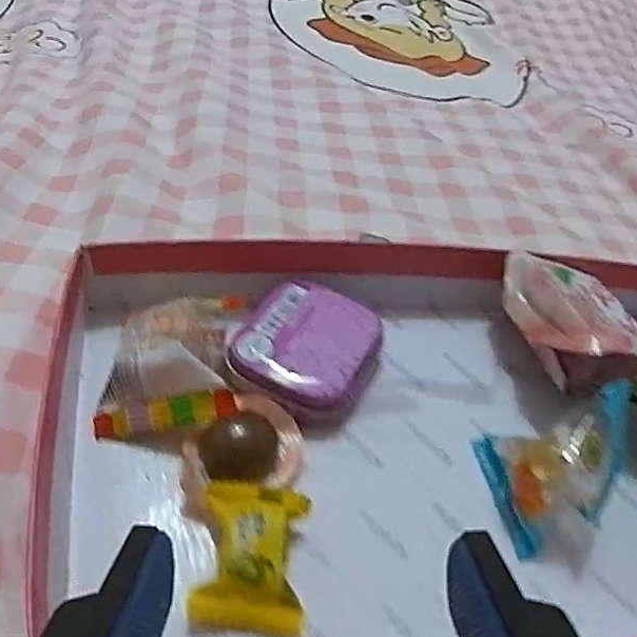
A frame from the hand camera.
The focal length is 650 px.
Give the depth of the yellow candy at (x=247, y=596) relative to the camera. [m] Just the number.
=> 0.171
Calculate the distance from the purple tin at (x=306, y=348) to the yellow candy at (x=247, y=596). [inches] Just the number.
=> 3.7
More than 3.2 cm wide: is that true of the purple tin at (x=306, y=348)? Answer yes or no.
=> yes
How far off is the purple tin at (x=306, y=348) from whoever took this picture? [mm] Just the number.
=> 231
